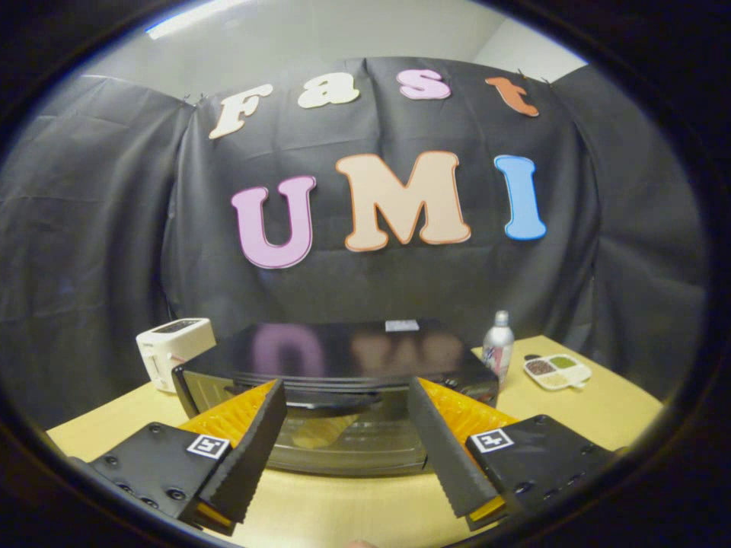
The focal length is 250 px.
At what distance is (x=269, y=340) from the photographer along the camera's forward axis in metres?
0.308

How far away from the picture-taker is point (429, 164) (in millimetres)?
637

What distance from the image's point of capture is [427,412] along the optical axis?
99mm

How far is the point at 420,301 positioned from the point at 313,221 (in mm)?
393

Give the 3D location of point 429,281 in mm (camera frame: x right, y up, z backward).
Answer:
(178, -24, -672)

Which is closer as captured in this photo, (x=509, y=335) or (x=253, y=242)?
(x=509, y=335)

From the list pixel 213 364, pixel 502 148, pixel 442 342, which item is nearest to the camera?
pixel 213 364

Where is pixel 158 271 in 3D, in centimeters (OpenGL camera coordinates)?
(-77.2, 2.2, -69.5)

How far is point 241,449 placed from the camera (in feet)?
0.193

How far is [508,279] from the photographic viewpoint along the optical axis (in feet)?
2.165

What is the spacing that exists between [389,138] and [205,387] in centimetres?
79.4

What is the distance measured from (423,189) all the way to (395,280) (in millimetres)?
304

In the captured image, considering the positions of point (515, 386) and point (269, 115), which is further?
point (269, 115)

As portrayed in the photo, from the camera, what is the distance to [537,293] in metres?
0.659

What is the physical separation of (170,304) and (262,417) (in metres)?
0.930

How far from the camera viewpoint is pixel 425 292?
67.4 cm

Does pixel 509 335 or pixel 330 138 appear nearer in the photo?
pixel 509 335

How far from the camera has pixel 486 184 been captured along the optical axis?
2.071 feet

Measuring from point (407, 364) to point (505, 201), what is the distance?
660 millimetres

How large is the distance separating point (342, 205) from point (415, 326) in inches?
18.24

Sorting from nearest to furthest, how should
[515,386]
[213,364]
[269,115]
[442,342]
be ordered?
[213,364]
[442,342]
[515,386]
[269,115]

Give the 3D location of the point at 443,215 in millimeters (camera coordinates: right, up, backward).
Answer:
(217, 188, -651)

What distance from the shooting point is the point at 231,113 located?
0.722m
